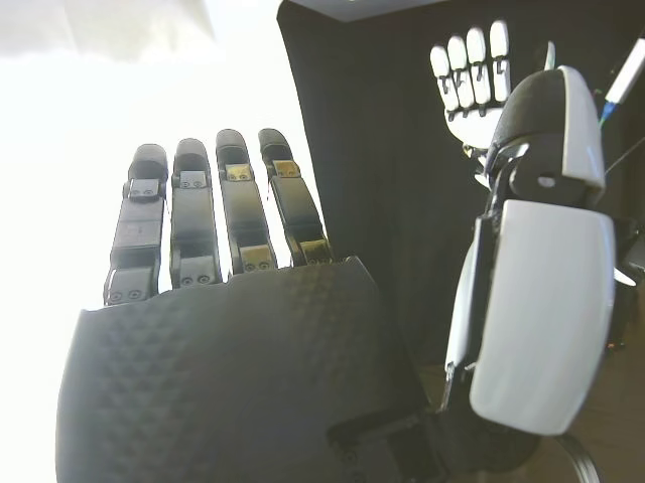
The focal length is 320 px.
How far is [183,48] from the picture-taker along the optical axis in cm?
41.2

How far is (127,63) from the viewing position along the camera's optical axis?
365 mm

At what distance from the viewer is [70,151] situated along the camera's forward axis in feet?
1.101

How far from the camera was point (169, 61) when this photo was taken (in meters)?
0.401

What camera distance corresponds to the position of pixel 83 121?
1.117 ft

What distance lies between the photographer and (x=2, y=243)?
0.301 m

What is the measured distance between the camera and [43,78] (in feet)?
1.009

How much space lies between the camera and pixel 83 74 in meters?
0.333

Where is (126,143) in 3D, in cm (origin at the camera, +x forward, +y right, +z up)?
(37.9, -24.0, 14.1)

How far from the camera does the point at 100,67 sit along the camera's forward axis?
0.345 m
